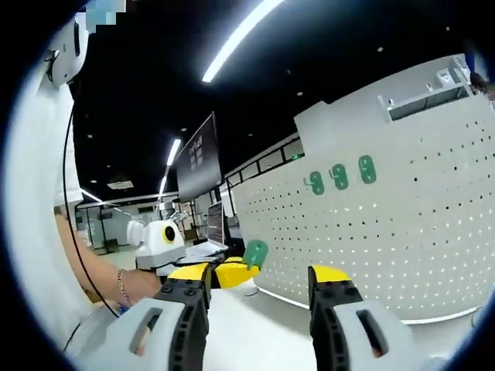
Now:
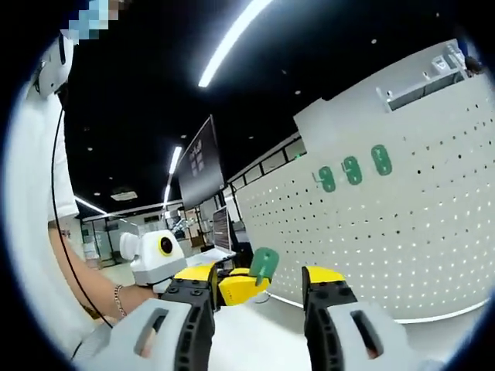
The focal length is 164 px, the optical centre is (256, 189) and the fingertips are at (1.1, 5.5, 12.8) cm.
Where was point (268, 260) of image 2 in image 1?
[259, 251]
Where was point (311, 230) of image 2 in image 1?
[300, 229]
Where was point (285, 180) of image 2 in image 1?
[279, 181]
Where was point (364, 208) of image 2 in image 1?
[351, 211]
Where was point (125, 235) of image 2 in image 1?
[132, 223]
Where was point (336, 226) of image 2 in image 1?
[323, 226]
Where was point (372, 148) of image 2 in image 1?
[360, 157]
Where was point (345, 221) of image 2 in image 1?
[332, 222]
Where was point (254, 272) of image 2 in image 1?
[246, 260]
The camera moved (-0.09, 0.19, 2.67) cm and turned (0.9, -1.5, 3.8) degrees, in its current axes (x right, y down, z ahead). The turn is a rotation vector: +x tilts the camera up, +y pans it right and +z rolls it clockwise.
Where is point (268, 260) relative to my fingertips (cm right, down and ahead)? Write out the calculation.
In image 1: (259, 251)
Lens distortion: small
Without the rotation = (259, 251) rotated by (-0.9, 1.5, -3.8) degrees = (268, 254)
Disparity in y = 254 - 260 = -6 px, too small to triangulate
Estimated depth ≈ 14.9 cm
Right of the camera ≈ 1.1 cm
Down from the camera ≈ 6.9 cm
Offset = (right, down, depth) - fingertips = (1.1, 6.9, 14.9) - (1.1, 5.5, 12.8) = (0.0, 1.4, 2.1) cm
Between the fingers? no
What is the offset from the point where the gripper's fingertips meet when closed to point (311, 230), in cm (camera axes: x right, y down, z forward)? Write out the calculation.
In image 1: (300, 229)
Lens distortion: small
Without the rotation = (300, 229) rotated by (-0.9, 1.5, -3.8) degrees = (307, 229)
Disparity in x = 307 - 311 = -4 px, too small to triangulate
Estimated depth ≈ 30.7 cm
Right of the camera ≈ 10.9 cm
Down from the camera ≈ 8.2 cm
Offset = (right, down, depth) - fingertips = (10.9, 8.2, 30.7) - (1.1, 5.5, 12.8) = (9.8, 2.7, 17.9) cm
Between the fingers? no
